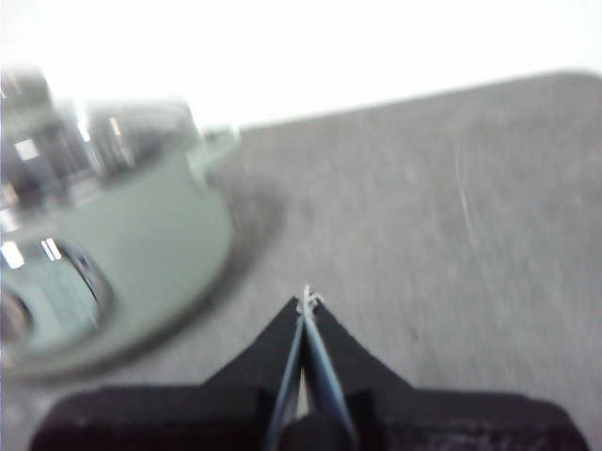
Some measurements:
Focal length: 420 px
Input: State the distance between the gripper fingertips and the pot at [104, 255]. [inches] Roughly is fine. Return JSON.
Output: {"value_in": 8}
